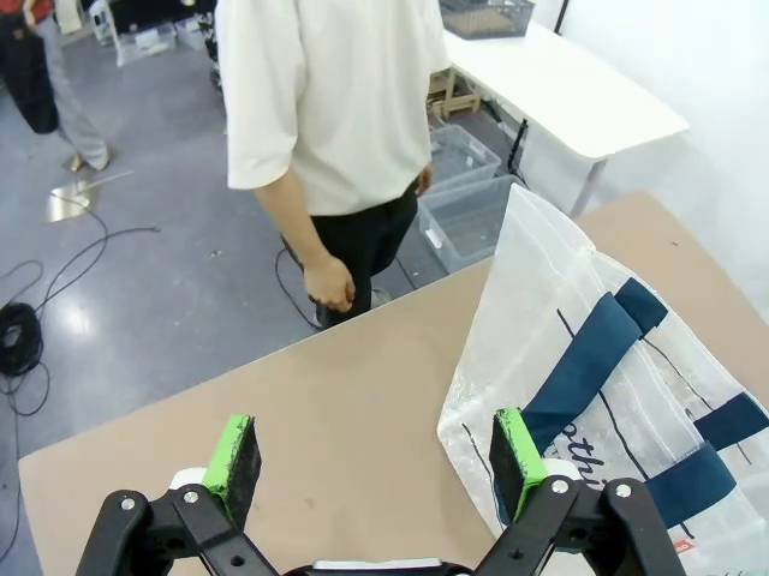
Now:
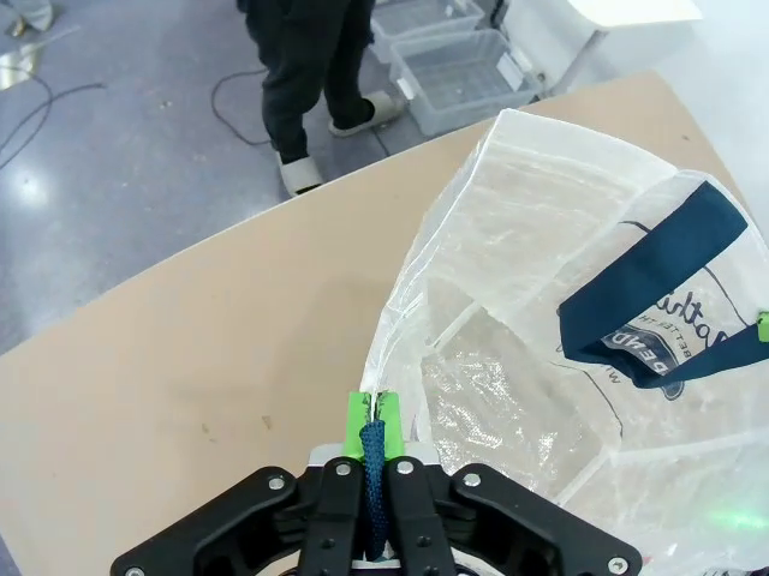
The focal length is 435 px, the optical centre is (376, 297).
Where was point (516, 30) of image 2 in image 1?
[530, 172]
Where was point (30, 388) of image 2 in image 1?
[98, 465]
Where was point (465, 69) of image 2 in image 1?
[487, 215]
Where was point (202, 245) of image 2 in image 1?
[259, 361]
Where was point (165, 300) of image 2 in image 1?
[226, 403]
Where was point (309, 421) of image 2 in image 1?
[345, 504]
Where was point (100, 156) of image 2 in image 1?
[154, 295]
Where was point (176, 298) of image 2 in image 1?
[236, 402]
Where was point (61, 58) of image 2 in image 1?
[117, 198]
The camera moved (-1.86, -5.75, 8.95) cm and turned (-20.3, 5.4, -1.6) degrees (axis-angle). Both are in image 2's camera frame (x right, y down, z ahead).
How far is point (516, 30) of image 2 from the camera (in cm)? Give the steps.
Match in image 1: (530, 172)
Lens distortion: too large to triangulate
Depth by eye ~ 162.1 cm
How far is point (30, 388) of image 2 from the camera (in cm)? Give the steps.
Match in image 1: (98, 465)
Lens distortion: too large to triangulate
Depth by eye ~ 35.6 cm
